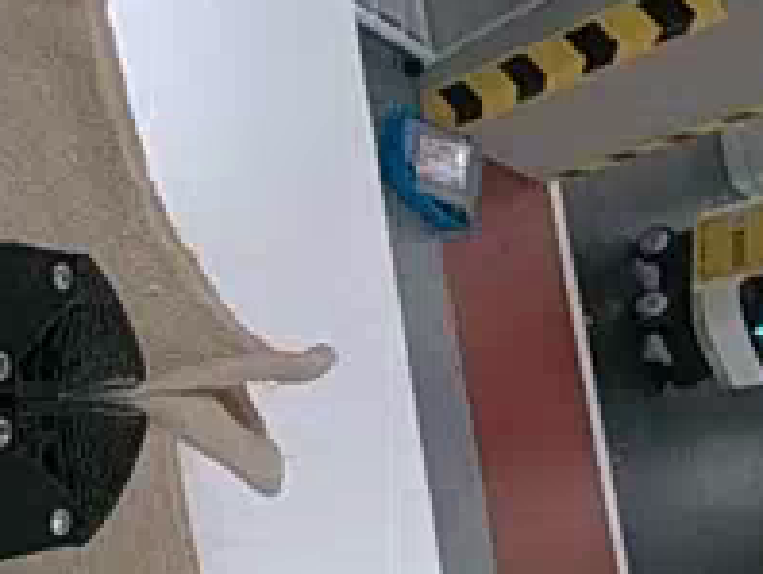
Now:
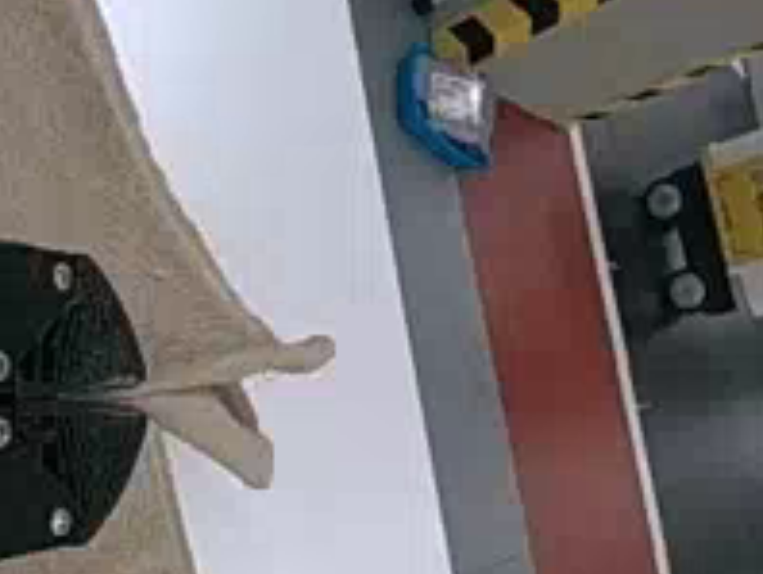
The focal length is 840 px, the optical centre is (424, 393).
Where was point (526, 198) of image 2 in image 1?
[506, 253]
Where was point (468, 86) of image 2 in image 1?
[455, 150]
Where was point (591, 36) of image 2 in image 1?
[577, 102]
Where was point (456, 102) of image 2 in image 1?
[443, 166]
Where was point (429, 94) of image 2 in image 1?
[418, 157]
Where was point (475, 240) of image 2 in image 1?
[457, 297]
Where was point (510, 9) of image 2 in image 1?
[498, 75]
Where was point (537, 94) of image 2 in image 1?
[520, 153]
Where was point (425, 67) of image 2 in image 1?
[415, 130]
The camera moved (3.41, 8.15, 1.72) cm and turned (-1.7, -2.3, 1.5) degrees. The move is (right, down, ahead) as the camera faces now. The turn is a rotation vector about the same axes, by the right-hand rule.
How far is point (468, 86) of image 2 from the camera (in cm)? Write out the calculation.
Same point in image 1: (455, 150)
Lens distortion: small
With the camera's turn undone = (455, 150) rotated by (1.7, 2.3, -1.5) degrees = (482, 121)
Disparity in y = 121 - 86 = 35 px
Pixels from centre = 121 - 393 = -272 px
Depth = (focal length * move down - pixels from centre * move ahead) / disparity = (840 * 8.15 - (-272) * 1.72) / 35 = (6846 - (-467.84)) / 35 = 7313.84 / 35 = 209.0 cm
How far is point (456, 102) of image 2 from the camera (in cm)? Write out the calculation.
Same point in image 1: (443, 166)
Lens distortion: small
With the camera's turn undone = (443, 166) rotated by (1.7, 2.3, -1.5) degrees = (471, 138)
Disparity in y = 138 - 102 = 36 px
Pixels from centre = 138 - 393 = -255 px
Depth = (focal length * move down - pixels from centre * move ahead) / disparity = (840 * 8.15 - (-255) * 1.72) / 36 = (6846 - (-438.6)) / 36 = 7284.6 / 36 = 202.4 cm
